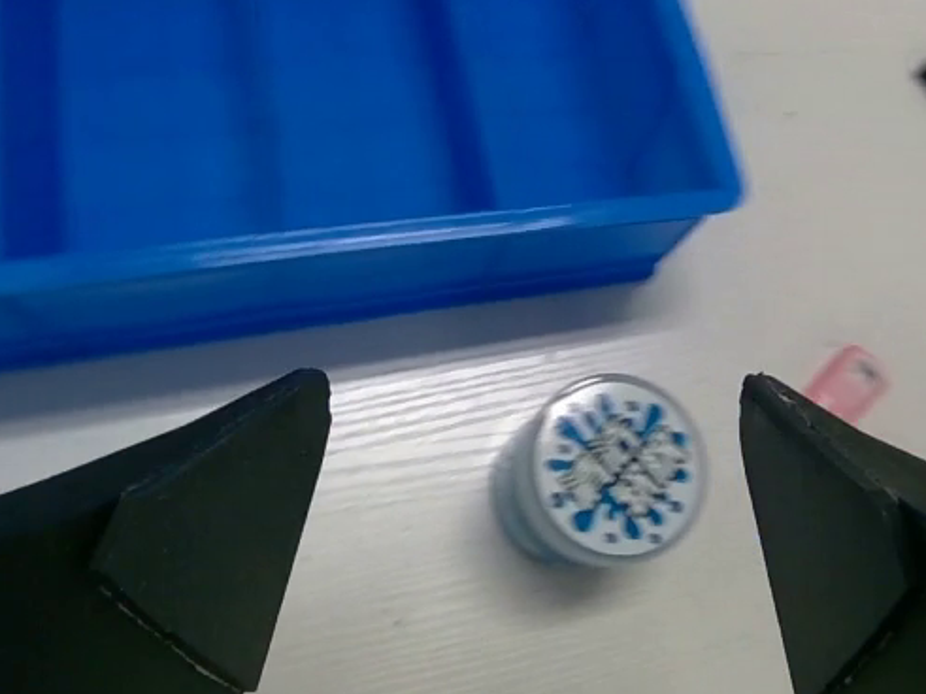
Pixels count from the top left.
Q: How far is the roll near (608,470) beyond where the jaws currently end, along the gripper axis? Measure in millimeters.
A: I'd say 32 millimeters.
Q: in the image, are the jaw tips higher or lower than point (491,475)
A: The jaw tips are higher in the image.
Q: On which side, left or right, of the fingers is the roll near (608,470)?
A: Going by the photo, right.
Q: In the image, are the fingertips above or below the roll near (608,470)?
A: The fingertips appear above the roll near (608,470) in the image.
